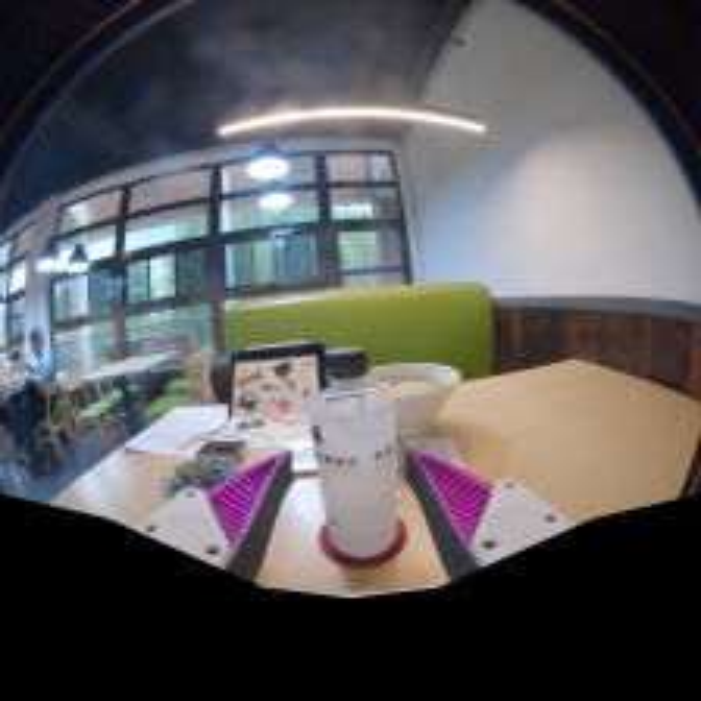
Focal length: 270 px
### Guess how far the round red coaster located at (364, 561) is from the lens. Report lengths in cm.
19.4

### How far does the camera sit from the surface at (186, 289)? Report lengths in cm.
272.0

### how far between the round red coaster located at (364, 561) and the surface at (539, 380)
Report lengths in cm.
69.2

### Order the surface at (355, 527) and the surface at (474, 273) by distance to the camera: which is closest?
surface at (355, 527)

